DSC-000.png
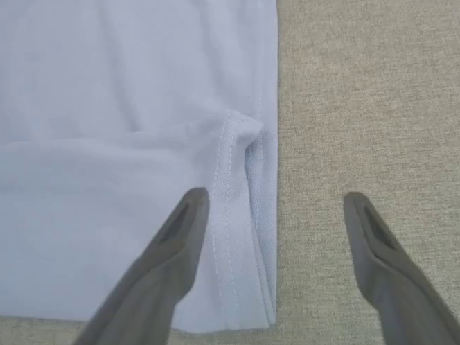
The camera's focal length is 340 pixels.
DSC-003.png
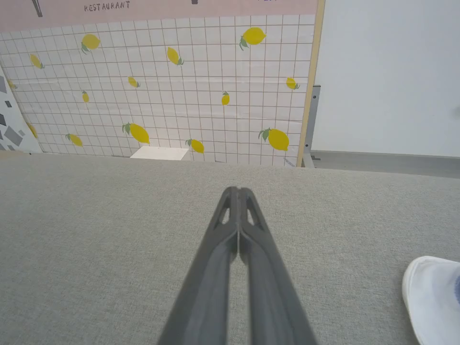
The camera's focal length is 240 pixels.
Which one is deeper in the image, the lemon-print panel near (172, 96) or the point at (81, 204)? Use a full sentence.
Of the point at (81, 204) and the lemon-print panel near (172, 96), the one with the larger depth is the lemon-print panel near (172, 96).
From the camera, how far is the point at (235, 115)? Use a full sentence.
Measured from the camera, the point at (235, 115) is 842 mm away.
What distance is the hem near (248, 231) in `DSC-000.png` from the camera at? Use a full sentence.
The depth of the hem near (248, 231) in `DSC-000.png` is 156 mm.
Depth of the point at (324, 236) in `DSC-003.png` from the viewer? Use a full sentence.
The point at (324, 236) in `DSC-003.png` has a depth from the camera of 277 mm.
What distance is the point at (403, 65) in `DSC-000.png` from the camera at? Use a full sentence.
Relative to the camera, the point at (403, 65) in `DSC-000.png` sits at a depth of 186 mm.
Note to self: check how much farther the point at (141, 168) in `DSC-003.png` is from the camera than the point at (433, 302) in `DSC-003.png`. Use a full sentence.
The additional distance from the camera to the point at (141, 168) in `DSC-003.png`, beyond the point at (433, 302) in `DSC-003.png`, is 217 mm.
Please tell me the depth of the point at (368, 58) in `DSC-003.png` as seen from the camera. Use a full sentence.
Measured from the camera, the point at (368, 58) in `DSC-003.png` is 816 mm away.
